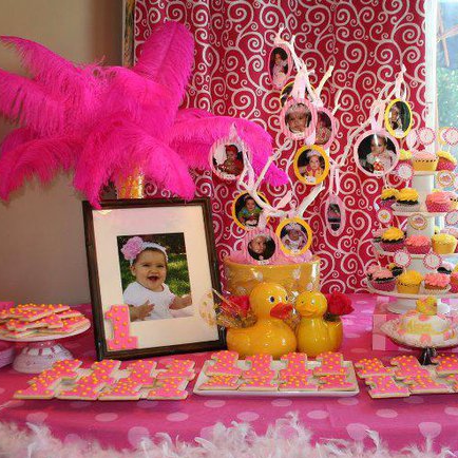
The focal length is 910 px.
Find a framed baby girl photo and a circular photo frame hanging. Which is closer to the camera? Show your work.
Framed baby girl photo: at (152, 277), depth ≈ 253.3 cm
Circular photo frame hanging: at (376, 153), depth ≈ 283.3 cm
Comparison: 253.3 < 283.3
Closer: framed baby girl photo
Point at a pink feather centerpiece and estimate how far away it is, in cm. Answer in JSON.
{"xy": [106, 119], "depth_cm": 252.6}
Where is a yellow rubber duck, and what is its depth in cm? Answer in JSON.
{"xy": [265, 324], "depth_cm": 248.2}
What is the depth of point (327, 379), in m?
2.272
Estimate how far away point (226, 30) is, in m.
3.050
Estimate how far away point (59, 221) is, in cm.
303.9
